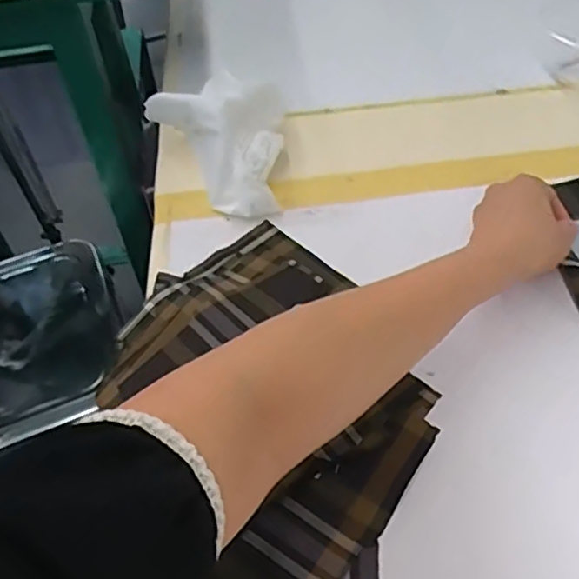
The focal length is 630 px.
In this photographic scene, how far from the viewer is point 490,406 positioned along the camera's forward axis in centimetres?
42.9

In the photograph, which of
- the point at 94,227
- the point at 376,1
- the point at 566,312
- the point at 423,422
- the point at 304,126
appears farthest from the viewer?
the point at 94,227

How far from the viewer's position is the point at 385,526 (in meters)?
0.377

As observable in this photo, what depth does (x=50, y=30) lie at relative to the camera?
0.659 metres

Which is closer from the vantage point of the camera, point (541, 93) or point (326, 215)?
point (326, 215)

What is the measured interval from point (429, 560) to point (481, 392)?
4.80 inches

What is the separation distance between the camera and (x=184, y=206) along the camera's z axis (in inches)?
22.92

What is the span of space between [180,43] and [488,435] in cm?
59.2

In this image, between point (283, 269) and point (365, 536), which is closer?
point (365, 536)

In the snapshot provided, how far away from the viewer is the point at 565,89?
0.635 m

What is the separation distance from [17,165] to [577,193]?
77.5 centimetres

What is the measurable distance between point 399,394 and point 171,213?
0.270m

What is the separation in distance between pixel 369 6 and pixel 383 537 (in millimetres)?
677

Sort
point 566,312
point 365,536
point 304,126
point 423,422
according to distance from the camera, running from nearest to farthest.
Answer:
point 365,536, point 423,422, point 566,312, point 304,126

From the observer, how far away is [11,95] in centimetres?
110.9

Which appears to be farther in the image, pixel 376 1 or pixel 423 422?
pixel 376 1

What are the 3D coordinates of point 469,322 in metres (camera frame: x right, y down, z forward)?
(0.133, 0.025, 0.467)

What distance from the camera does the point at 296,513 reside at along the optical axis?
1.250ft

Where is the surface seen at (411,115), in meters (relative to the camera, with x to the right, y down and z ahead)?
(0.124, -0.178, 0.638)

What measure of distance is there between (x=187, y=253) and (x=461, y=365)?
244 millimetres

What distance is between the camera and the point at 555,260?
17.54 inches

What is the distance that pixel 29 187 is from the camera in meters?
0.963

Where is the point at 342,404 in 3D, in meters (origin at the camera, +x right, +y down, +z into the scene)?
(0.028, 0.061, 0.336)
